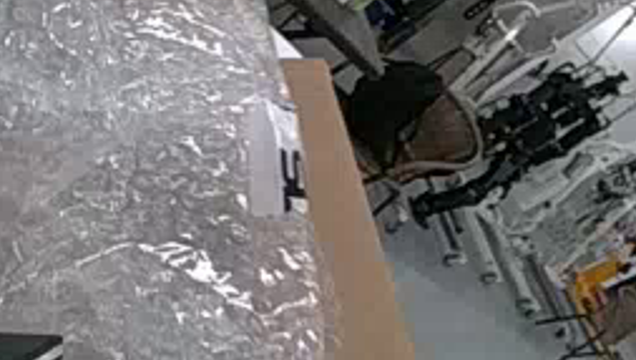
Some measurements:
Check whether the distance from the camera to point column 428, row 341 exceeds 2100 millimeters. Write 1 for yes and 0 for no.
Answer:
1
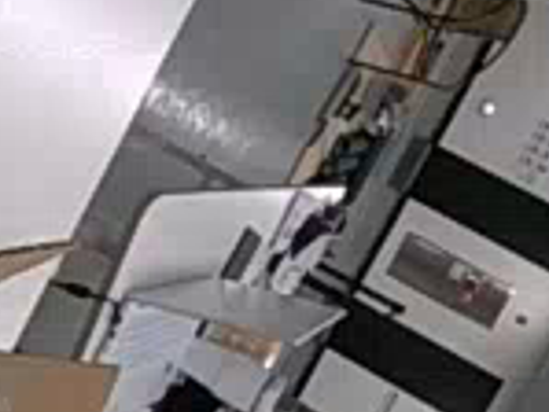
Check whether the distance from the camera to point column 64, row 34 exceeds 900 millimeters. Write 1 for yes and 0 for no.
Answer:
0
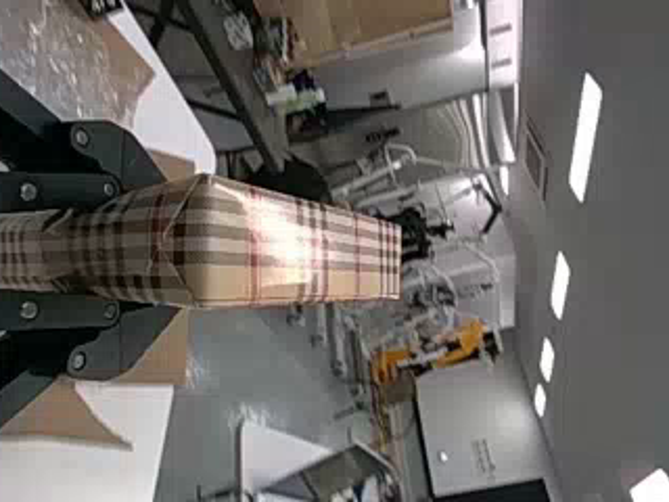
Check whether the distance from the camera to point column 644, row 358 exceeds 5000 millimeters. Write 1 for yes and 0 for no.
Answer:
0
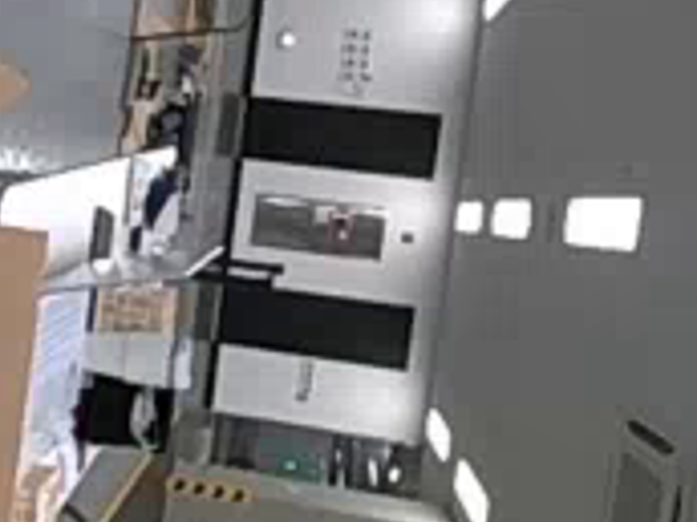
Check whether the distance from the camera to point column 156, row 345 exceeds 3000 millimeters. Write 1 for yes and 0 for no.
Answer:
0
